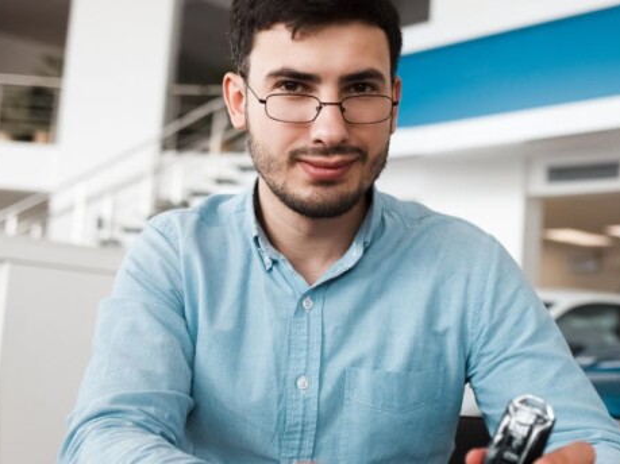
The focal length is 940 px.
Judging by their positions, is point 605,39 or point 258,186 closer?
point 258,186

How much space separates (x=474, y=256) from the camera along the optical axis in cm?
143

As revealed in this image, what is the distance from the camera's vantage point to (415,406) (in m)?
1.33

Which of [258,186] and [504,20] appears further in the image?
[504,20]

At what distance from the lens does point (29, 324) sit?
2.09m

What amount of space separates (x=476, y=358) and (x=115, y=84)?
12.0 metres

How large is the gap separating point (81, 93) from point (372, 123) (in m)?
12.1

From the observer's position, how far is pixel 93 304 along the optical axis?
7.52ft

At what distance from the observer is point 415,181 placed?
11575mm

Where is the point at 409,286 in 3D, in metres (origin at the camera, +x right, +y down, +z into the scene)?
(0.15, 0.08, 1.40)

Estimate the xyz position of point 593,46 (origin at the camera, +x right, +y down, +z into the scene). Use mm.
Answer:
(2439, -1599, 7999)

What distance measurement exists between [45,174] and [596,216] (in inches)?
328

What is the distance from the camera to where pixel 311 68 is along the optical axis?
130 centimetres

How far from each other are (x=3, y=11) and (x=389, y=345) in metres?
16.4

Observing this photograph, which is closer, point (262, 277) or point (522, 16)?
point (262, 277)

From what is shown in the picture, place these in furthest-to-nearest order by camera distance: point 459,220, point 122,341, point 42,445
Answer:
point 42,445, point 459,220, point 122,341

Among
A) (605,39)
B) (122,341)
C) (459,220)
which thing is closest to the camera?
(122,341)

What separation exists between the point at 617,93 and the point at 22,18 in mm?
11836

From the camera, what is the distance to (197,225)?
4.78 ft

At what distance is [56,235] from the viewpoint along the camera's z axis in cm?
1258

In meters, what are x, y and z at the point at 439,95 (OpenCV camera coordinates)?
(1.30, -1.38, 9.45)

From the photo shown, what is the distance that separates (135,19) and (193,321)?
12269mm

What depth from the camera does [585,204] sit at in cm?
1343
